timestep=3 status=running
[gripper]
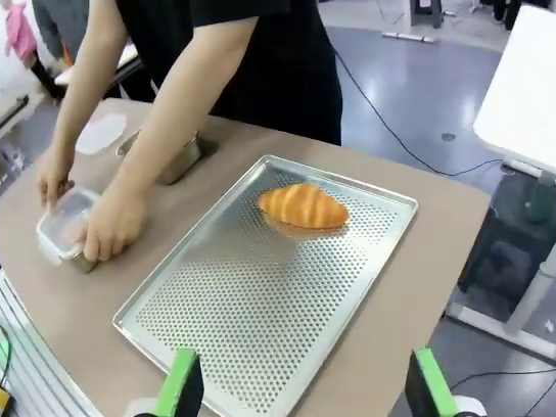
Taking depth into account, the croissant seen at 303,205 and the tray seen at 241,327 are 19.4 centimeters apart.
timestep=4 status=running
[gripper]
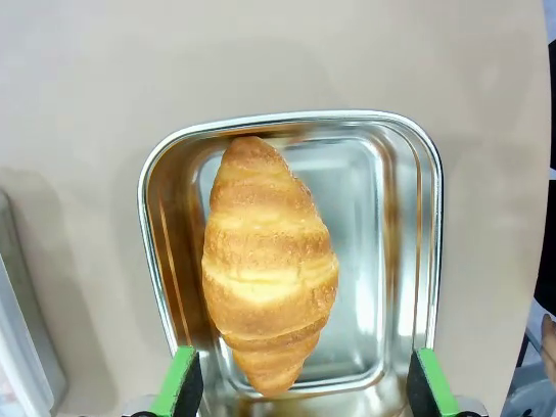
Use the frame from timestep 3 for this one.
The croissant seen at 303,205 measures 6.8 centimeters across.
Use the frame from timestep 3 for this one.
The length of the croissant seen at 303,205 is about 13.6 centimeters.
